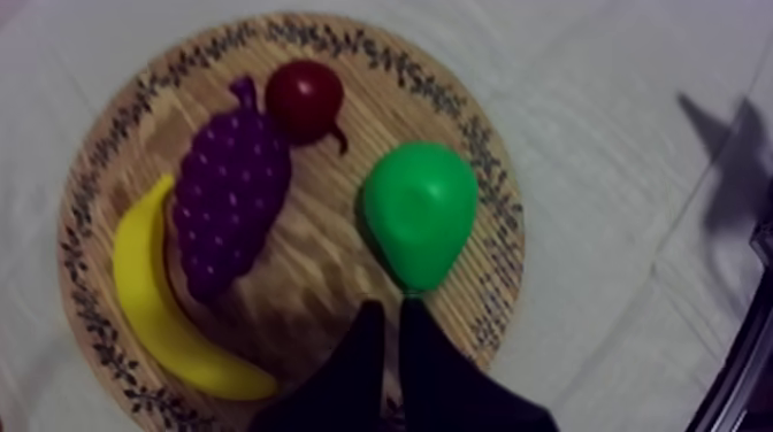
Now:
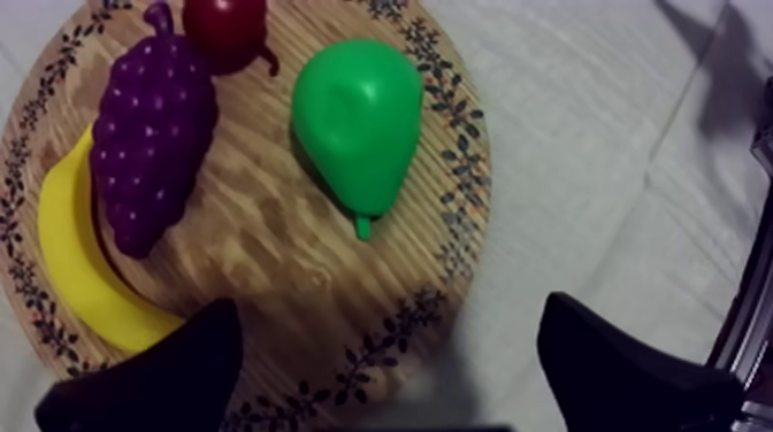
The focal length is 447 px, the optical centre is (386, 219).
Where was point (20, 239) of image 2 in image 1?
[85, 268]
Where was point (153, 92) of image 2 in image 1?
[238, 164]
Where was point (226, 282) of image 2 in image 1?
[286, 331]
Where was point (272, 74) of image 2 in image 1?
[341, 152]
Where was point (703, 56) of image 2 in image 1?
[717, 155]
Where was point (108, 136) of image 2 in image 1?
[193, 197]
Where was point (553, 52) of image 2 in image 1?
[586, 150]
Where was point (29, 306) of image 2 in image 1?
[90, 330]
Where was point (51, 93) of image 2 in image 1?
[124, 136]
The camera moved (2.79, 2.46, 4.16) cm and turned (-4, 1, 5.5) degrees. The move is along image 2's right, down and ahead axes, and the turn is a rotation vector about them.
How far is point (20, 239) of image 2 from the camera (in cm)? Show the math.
In image 1: (85, 268)
Lens distortion: too large to triangulate
Depth by eye: about 22.2 cm
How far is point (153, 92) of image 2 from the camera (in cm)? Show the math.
In image 1: (238, 164)
Lens distortion: too large to triangulate
Depth by eye: about 19.8 cm
